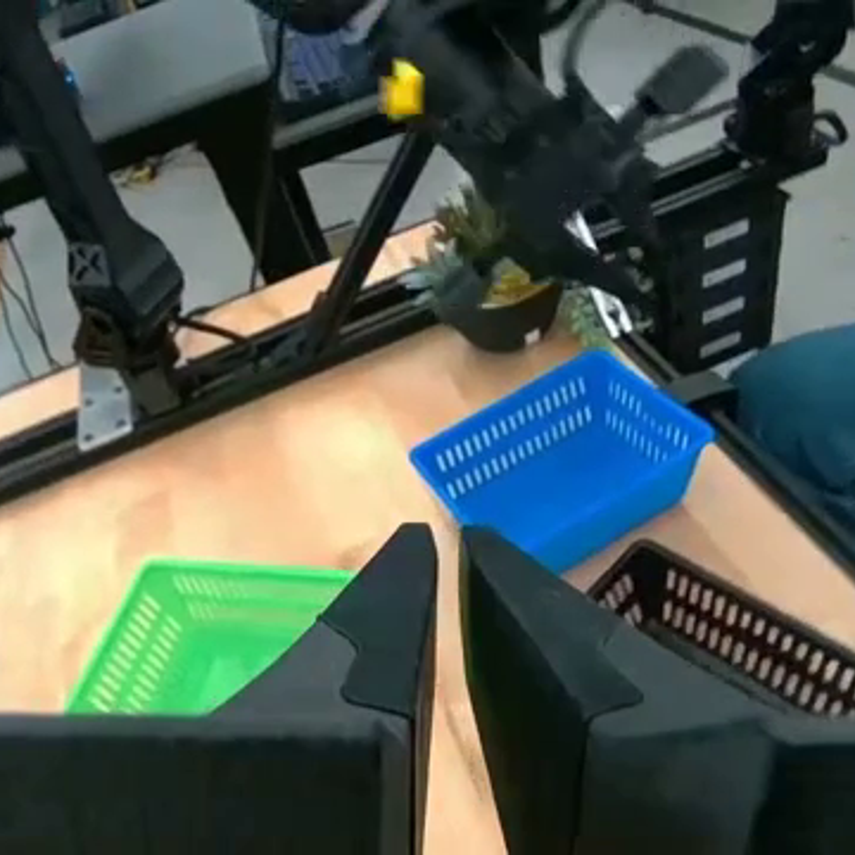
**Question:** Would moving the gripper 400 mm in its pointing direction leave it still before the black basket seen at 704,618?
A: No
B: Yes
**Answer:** A

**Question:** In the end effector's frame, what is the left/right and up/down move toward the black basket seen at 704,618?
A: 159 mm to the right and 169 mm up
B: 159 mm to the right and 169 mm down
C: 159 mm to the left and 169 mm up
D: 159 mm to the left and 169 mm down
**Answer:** B

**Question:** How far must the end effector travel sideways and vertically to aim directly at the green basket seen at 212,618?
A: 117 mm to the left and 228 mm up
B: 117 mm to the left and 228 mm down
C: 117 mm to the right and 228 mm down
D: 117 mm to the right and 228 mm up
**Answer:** B

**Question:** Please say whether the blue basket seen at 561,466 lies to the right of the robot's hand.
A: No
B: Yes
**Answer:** B

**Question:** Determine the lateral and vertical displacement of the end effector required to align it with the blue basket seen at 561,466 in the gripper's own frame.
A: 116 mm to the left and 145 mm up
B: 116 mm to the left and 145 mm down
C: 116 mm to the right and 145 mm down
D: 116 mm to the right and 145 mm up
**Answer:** C

